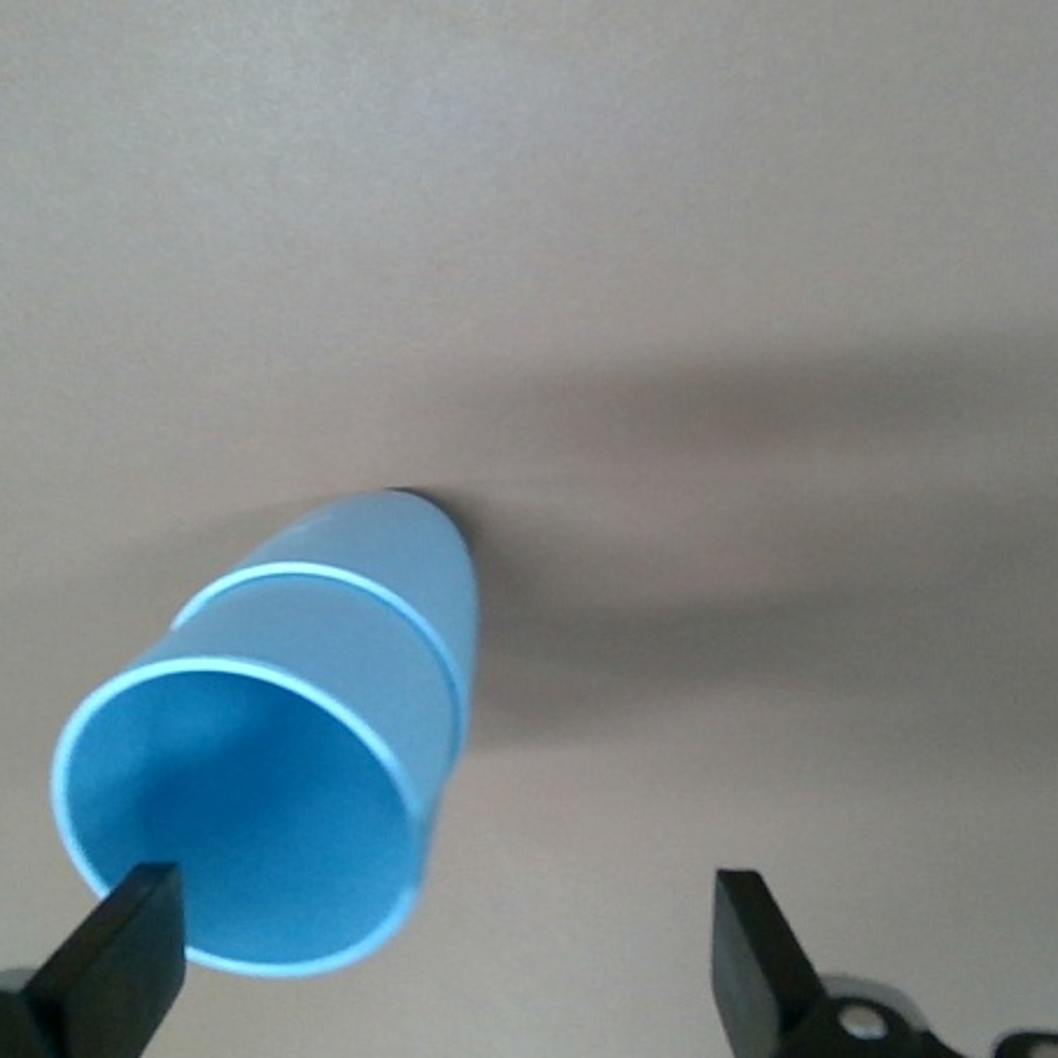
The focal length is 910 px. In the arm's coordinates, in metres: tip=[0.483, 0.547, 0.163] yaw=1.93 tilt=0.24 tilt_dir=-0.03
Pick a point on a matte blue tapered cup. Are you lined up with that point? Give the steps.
Matte blue tapered cup: pixel (332, 658)
Where the gripper would land: (523, 576)
Offset right in the picture ≈ -0.029 m
Offset up in the picture ≈ 0.031 m, after correcting for the viewing angle (in raw pixels, the point is below the landing spot)
Picture right, in the arm's axes = (cos(yaw), sin(yaw)) = (cos(1.93), sin(1.93)) = (-0.352, 0.936)
Picture up, in the arm's axes = (-sin(yaw), cos(yaw)) = (-0.936, -0.352)
Move = offset right * picture right + offset up * picture up = -0.029 * (-0.352, 0.936) + 0.031 * (-0.936, -0.352) = (-0.019, -0.038) m
Goal = tip + move = (0.483, 0.547) + (-0.019, -0.038) = (0.464, 0.509) m
Length of the move = sqrt((-0.019)^2 + (-0.038)^2) = 0.042 m
Lined up (within 0.02 m)? 0.042 >= 0.02, so no
